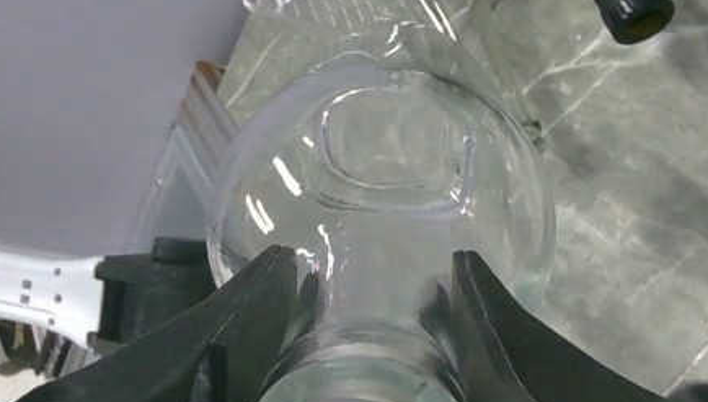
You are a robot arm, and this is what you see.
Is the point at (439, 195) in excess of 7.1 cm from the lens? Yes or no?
yes
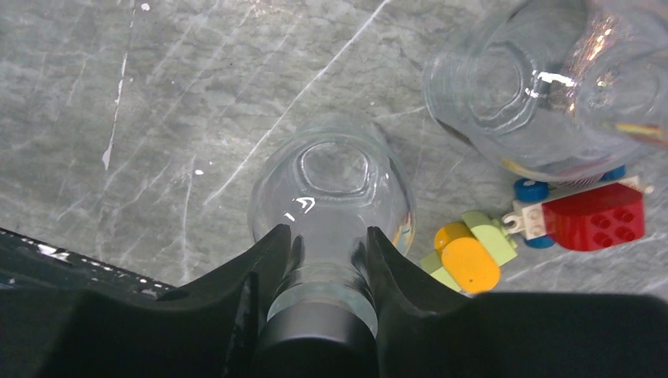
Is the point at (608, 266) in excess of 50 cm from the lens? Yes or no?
no
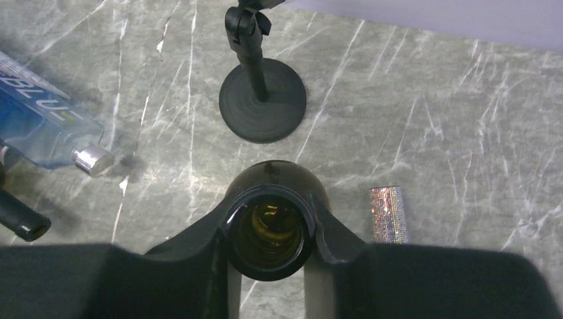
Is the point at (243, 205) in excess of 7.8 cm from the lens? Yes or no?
yes
